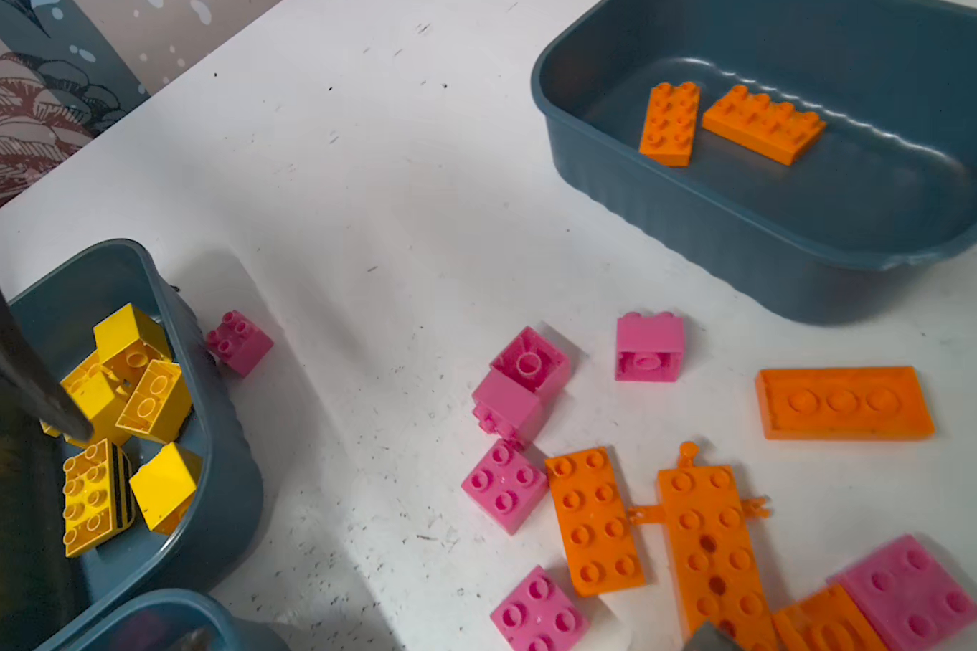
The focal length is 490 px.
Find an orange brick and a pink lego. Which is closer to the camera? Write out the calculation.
Orange brick: pixel (813, 403), depth ≈ 22.9 cm
Pink lego: pixel (904, 591), depth ≈ 18.5 cm
Depths: 18.5 < 22.9
Answer: pink lego
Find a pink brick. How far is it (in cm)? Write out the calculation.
Position in the image: (536, 618)
Edge pixels: (512, 647), (567, 597)
Apparent size = √((567 - 512)² + (647 - 597)²) = 74 px
Real size ≈ 3.1 cm
Depth = focal length × real size / apparent size = 490 × 3.1 / 74 = 20.5 cm
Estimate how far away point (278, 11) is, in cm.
58.3
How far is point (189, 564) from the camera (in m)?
0.24
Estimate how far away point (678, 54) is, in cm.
35.6
